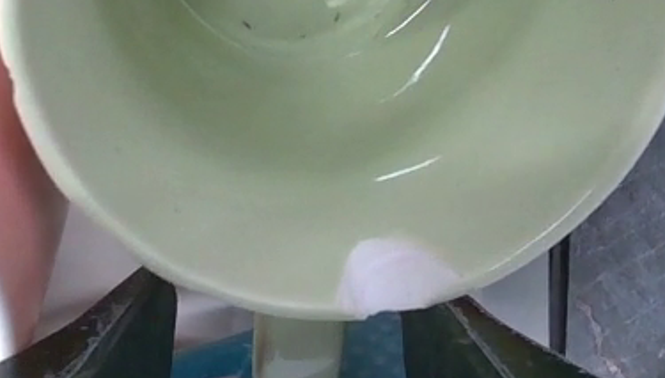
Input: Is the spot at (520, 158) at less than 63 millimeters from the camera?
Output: No
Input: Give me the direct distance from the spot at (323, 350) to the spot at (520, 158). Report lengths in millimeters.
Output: 52
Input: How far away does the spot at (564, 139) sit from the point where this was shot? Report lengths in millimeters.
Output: 115
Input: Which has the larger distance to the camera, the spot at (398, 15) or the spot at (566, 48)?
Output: spot at (398, 15)
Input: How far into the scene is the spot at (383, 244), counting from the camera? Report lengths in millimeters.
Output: 124
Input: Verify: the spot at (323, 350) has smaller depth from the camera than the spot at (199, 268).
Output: No
